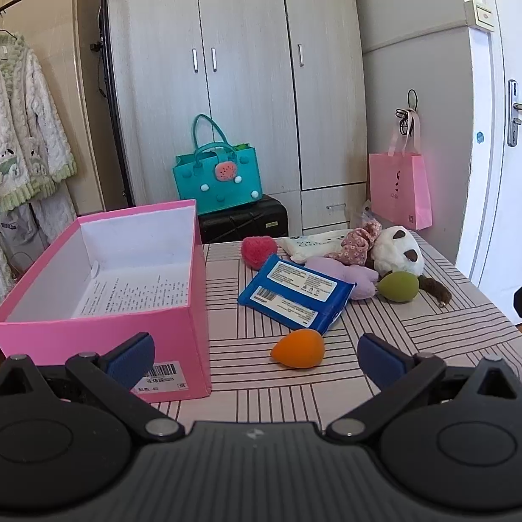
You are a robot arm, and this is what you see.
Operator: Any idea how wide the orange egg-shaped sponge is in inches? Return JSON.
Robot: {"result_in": 2.0}
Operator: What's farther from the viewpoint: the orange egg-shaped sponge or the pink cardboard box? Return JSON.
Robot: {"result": "orange egg-shaped sponge"}
